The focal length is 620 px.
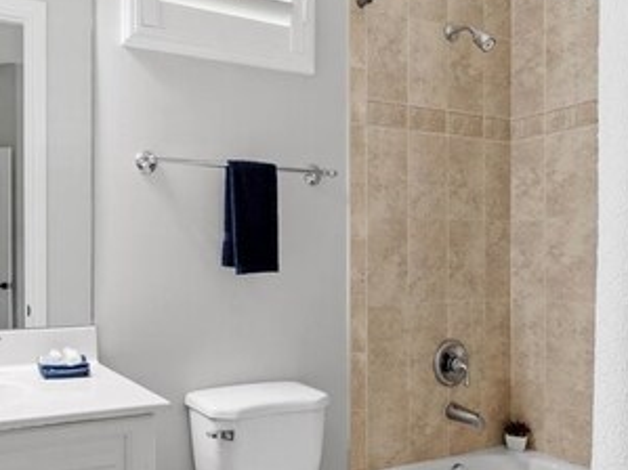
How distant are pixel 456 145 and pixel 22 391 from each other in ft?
5.57

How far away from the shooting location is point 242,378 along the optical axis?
72.5 inches

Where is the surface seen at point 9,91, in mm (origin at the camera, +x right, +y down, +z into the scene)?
(-787, -374, 1523)

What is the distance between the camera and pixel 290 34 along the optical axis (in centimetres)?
198

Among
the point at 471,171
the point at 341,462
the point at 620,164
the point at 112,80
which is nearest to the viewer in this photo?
the point at 620,164

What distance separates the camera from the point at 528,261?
2.44 metres

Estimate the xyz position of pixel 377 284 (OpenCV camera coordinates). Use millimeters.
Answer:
(193, 168, 2123)

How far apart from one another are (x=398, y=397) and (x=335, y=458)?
12.0 inches

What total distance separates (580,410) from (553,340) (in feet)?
0.80

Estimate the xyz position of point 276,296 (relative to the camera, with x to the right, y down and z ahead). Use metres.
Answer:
(-0.13, 0.19, 1.93)

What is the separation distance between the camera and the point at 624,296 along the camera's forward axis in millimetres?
1366

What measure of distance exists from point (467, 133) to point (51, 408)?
1.80m

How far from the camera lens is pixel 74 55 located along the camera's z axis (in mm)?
1613

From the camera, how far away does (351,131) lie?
6.92ft

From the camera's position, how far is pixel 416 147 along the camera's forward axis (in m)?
2.25

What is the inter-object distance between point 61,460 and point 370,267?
4.17 ft

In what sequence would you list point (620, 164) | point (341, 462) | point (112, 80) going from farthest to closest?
point (341, 462) > point (112, 80) > point (620, 164)

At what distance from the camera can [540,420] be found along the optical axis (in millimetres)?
2364

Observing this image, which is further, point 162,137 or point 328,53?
point 328,53

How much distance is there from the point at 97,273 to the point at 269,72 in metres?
0.82

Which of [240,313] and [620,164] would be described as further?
[240,313]

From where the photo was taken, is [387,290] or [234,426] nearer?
[234,426]

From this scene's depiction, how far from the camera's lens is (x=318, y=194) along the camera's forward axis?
6.63 feet
